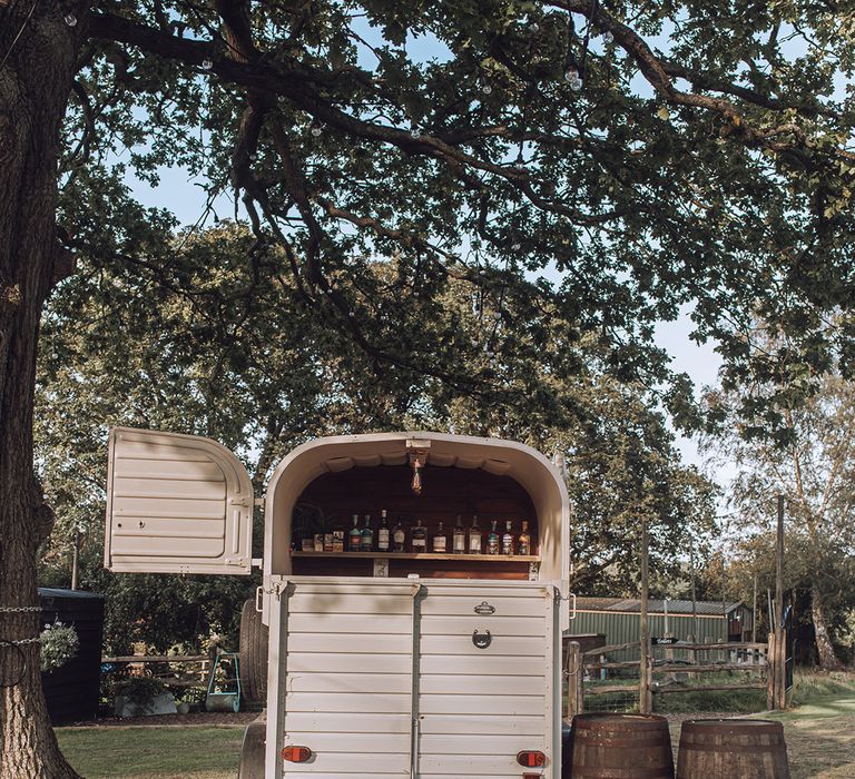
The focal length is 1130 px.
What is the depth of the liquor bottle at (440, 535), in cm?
982.0
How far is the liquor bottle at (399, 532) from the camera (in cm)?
991.4
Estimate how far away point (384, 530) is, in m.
9.789
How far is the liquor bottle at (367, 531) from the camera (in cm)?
973.4
